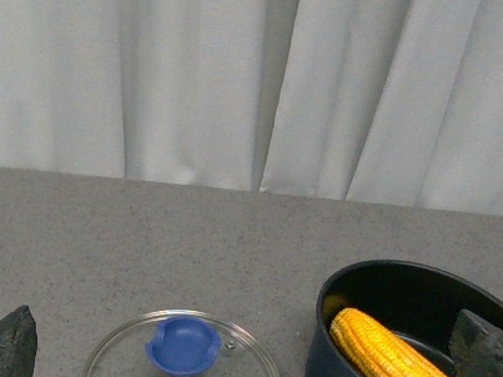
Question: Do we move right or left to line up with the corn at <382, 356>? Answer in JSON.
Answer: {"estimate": "right"}

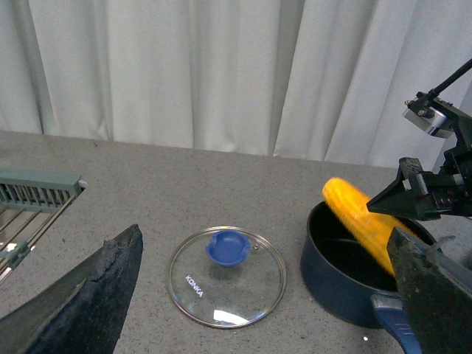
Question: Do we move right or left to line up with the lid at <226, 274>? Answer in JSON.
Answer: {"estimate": "left"}

